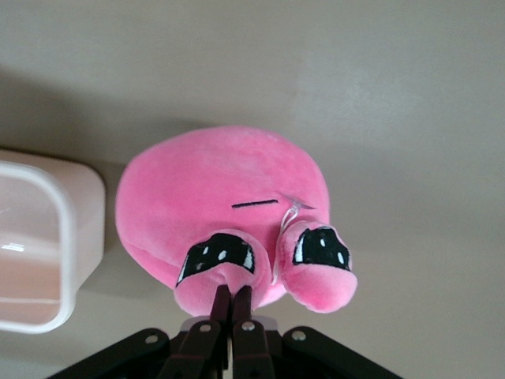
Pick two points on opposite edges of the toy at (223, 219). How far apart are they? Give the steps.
Real span ≈ 16.7 cm
Edges: (116, 223), (328, 217)
Apparent span = √((328 - 116)² + (223 - 217)²) = 212 px
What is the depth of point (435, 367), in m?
0.581
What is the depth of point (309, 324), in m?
0.569
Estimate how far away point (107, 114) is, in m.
0.477
